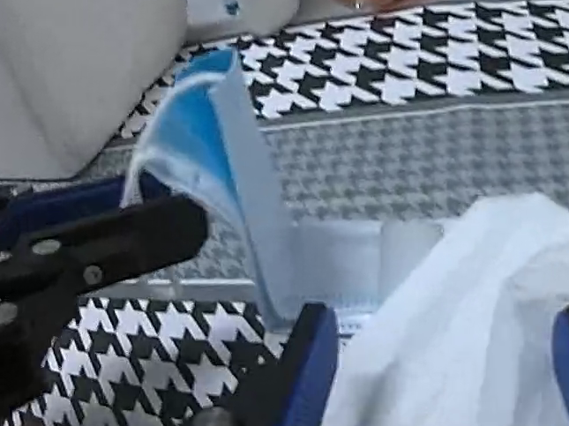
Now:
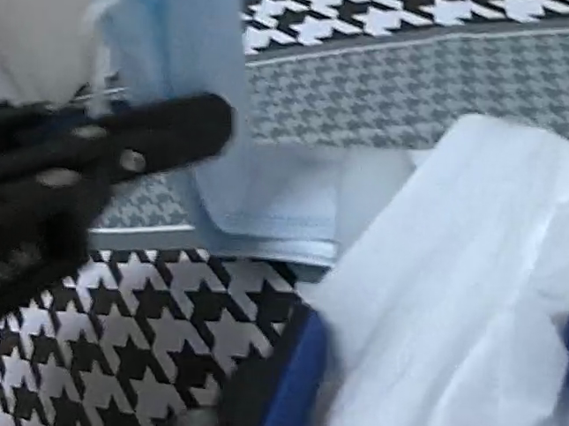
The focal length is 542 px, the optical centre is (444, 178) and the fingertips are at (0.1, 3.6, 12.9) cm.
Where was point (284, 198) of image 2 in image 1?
[313, 260]
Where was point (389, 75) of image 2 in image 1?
[406, 144]
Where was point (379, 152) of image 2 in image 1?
[399, 219]
